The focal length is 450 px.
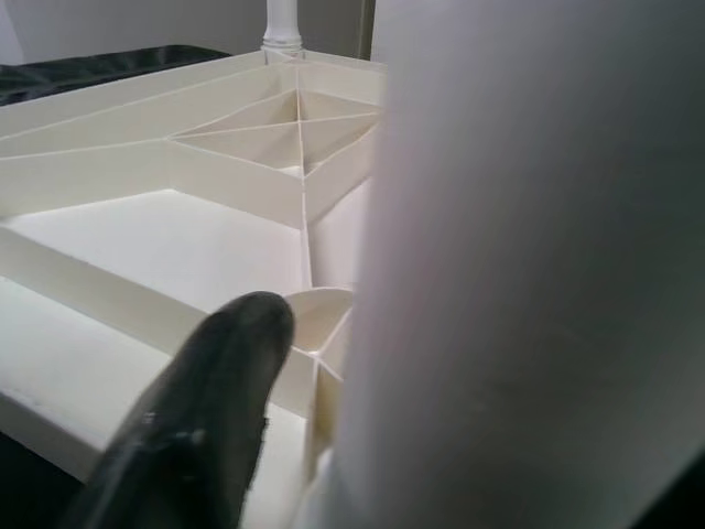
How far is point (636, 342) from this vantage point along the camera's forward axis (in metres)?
0.065

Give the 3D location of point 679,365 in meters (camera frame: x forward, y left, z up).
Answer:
(0.065, -0.048, -0.016)

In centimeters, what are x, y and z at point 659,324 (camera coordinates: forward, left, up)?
(6.4, -4.4, -0.9)

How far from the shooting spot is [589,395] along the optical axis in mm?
67

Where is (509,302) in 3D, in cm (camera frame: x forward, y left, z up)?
(6.8, -2.4, -0.7)

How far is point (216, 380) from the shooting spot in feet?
0.213

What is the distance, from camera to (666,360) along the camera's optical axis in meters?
0.065

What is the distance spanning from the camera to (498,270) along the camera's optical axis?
69 mm

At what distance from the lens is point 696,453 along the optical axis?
6.7 cm

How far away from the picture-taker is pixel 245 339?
7.5 centimetres

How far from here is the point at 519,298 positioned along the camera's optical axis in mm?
67

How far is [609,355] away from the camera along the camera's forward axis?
0.215 ft
